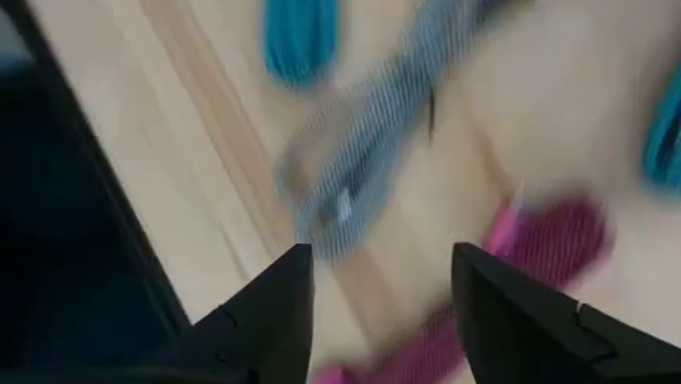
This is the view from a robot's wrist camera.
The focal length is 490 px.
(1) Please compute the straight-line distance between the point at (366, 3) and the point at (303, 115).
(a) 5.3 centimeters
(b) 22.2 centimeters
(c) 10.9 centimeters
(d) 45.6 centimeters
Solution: (a) 5.3 centimeters
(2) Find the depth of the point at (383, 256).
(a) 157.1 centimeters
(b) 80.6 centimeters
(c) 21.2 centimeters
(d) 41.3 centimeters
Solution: (c) 21.2 centimeters
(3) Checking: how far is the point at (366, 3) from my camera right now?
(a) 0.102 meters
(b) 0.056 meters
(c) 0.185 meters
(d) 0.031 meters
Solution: (c) 0.185 meters
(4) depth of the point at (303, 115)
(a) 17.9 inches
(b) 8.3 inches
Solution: (b) 8.3 inches
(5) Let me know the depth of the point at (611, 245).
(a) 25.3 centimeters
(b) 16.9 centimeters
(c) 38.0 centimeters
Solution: (b) 16.9 centimeters
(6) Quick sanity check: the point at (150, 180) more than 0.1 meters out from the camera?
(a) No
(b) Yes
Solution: (b) Yes
